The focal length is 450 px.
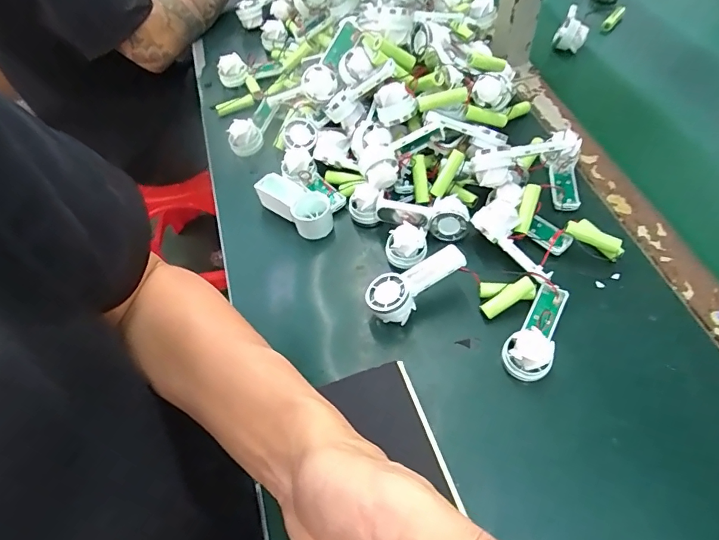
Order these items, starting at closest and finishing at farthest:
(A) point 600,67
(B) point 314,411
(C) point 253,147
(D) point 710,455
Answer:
(B) point 314,411 → (D) point 710,455 → (C) point 253,147 → (A) point 600,67

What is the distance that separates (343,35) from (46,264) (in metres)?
0.430

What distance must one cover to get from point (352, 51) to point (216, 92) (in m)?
0.269

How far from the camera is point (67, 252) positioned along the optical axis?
0.876 ft

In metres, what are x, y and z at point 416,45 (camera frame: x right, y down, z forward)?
(0.066, -0.259, 0.525)

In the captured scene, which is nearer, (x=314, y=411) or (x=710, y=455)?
(x=314, y=411)

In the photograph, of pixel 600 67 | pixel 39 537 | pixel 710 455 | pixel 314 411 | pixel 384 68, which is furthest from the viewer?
pixel 600 67

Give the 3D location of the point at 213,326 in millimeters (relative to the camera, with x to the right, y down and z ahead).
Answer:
(-97, 38, 308)

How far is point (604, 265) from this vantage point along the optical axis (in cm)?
43.4

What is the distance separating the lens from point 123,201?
0.330 metres

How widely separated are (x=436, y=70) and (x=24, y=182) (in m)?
0.394

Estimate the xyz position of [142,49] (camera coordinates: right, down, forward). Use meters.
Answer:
(-0.333, -0.338, 0.713)

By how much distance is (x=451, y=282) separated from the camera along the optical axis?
0.438 m

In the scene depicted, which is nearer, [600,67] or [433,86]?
[433,86]

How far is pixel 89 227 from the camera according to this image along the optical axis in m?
0.287

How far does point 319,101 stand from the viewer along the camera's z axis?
0.537m

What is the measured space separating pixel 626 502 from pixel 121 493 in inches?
14.29

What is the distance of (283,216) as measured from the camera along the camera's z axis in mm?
519

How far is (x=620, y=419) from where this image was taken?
0.365 metres

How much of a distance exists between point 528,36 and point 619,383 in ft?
1.586

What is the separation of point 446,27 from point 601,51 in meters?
0.328

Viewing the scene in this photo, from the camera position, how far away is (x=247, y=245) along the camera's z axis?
1.746 ft

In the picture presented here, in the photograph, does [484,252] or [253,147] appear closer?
[484,252]
